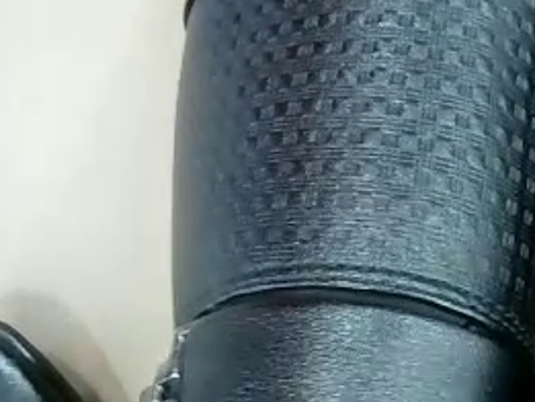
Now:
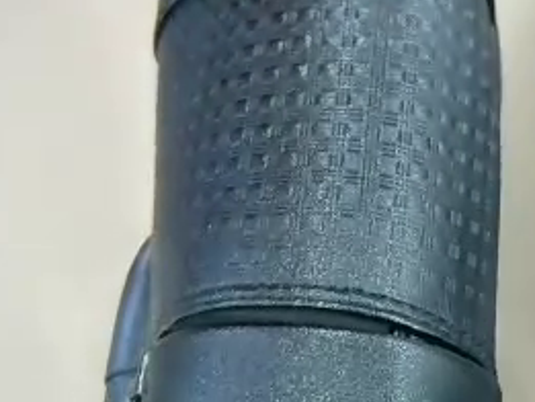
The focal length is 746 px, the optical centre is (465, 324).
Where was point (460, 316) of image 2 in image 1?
moved
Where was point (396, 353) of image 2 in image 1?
moved
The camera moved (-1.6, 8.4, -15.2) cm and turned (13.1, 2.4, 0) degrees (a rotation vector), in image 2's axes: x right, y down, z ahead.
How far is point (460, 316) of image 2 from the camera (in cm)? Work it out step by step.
In image 1: it moved, so can't triangulate
Estimated depth ≈ 12.0 cm
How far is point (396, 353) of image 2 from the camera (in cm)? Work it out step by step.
In image 1: it moved, so can't triangulate
Estimated depth ≈ 11.2 cm
